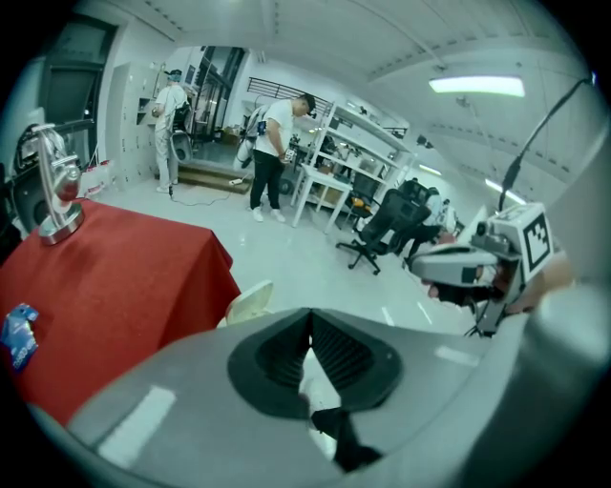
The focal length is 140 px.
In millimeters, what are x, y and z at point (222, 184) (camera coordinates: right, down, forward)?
(-1390, -886, 2085)

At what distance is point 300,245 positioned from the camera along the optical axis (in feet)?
5.585

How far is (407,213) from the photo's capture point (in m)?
1.173

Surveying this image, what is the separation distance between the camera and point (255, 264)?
124.4 centimetres

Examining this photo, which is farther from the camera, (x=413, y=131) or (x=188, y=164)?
(x=413, y=131)

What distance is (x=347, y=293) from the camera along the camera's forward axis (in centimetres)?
134.6

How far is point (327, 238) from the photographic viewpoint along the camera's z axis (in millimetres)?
2058

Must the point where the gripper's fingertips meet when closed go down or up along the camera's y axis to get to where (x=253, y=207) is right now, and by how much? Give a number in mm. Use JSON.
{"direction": "up", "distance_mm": 460}

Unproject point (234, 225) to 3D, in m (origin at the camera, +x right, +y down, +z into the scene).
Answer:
(-0.848, -0.149, 1.557)

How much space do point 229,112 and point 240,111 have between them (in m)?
0.488

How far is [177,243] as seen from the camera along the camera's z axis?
227mm

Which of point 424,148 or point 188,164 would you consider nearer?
point 188,164

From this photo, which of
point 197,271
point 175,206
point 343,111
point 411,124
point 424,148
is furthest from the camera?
point 424,148

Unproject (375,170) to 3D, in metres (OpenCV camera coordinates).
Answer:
(1.441, -1.449, 2.724)

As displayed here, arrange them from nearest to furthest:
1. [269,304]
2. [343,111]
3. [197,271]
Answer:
[197,271] < [269,304] < [343,111]

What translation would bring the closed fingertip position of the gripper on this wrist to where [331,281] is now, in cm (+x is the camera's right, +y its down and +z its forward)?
(23.5, 38.6, 129.7)

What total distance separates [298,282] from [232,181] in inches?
81.41

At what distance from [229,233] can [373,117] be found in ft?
27.322

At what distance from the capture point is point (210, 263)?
27.6cm

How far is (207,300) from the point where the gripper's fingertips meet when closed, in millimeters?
287

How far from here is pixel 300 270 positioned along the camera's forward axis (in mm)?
1384

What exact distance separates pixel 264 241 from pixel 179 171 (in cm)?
226.0

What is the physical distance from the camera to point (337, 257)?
1.766 m

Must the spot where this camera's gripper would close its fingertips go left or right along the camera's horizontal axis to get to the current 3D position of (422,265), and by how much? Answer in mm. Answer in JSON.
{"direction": "right", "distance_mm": 129}

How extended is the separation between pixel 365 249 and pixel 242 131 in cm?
709.6

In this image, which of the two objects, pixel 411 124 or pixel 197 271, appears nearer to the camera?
pixel 197 271

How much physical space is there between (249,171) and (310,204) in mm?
1432
